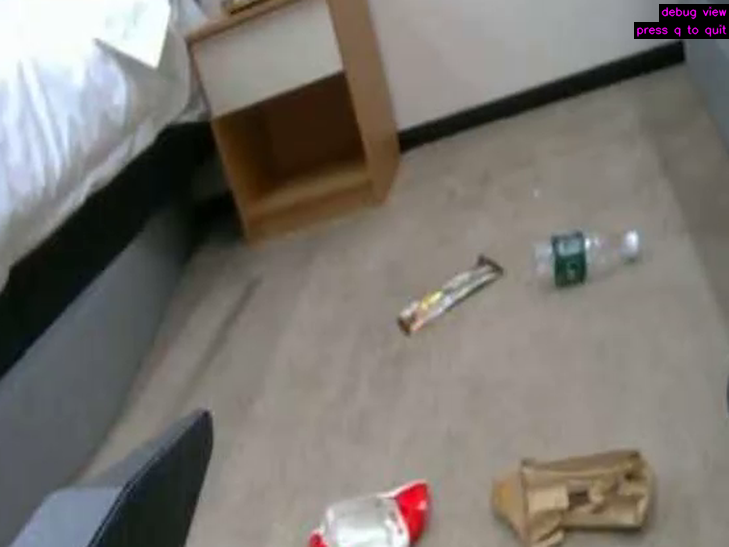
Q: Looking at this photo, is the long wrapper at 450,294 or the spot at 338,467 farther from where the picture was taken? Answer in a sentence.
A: The farther one is the long wrapper at 450,294.
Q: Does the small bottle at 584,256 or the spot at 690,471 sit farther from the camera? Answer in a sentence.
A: The more distant is the small bottle at 584,256.
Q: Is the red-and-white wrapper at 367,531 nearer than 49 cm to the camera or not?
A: no
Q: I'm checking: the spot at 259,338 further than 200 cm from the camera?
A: no
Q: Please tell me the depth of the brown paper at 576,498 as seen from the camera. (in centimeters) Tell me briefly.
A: Close to 68.7 cm.
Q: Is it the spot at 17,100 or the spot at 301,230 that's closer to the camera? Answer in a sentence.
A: The spot at 17,100 is nearer.
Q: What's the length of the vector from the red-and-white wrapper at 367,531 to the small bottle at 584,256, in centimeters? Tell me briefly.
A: roughly 53.0 cm
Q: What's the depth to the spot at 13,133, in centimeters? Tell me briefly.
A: Estimated at 115.6 cm.
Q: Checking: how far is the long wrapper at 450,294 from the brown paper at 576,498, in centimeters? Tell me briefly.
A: approx 54.1 cm
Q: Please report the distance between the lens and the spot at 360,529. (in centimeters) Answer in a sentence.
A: I'd say 77.5 cm.
